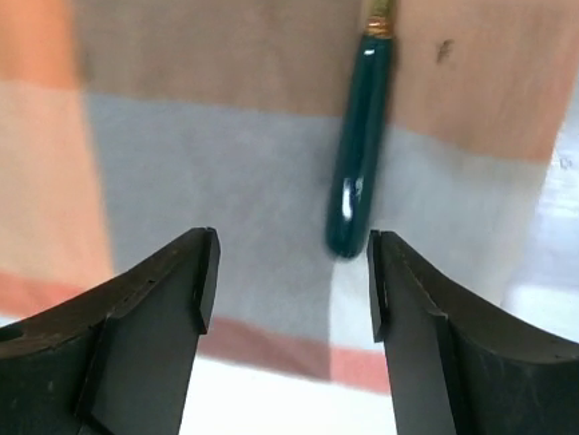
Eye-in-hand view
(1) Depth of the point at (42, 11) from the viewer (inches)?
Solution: 7.1 in
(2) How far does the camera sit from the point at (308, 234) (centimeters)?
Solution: 20.4 cm
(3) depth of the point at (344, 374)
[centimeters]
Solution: 24.1 cm
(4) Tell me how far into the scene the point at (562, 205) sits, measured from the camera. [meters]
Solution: 0.171 m
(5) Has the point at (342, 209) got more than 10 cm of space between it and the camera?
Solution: yes
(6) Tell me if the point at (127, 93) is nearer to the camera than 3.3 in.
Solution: no
